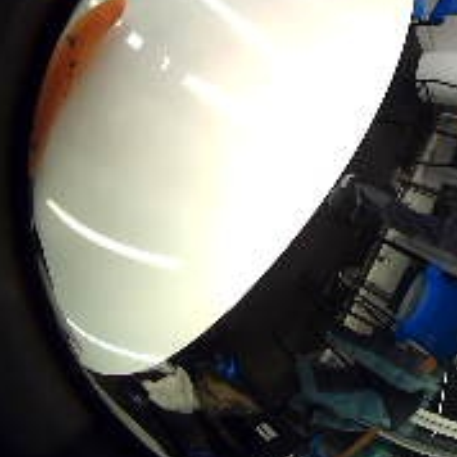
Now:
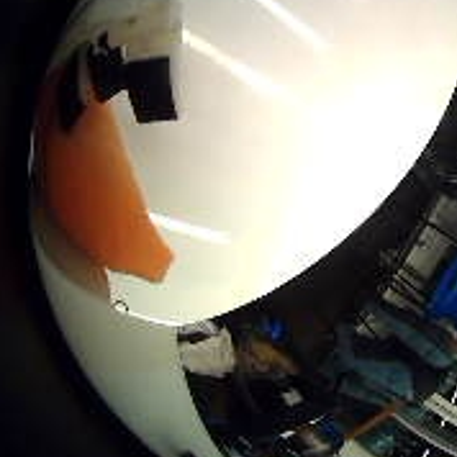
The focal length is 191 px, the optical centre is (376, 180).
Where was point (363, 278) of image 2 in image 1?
[322, 302]
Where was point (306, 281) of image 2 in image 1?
[258, 312]
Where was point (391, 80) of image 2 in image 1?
[273, 67]
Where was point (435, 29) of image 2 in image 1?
[356, 3]
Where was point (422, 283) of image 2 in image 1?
[386, 302]
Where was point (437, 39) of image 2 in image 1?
[360, 17]
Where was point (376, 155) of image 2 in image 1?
[254, 183]
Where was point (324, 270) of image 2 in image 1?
[277, 299]
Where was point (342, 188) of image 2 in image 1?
[205, 237]
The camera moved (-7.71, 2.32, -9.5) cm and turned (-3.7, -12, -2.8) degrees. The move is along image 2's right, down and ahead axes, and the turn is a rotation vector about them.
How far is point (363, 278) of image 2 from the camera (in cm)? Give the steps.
In image 1: (322, 302)
Lens distortion: too large to triangulate
Depth by eye ≈ 174.3 cm
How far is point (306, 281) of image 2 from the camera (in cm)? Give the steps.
In image 1: (258, 312)
Lens distortion: too large to triangulate
Depth by eye ≈ 125.3 cm
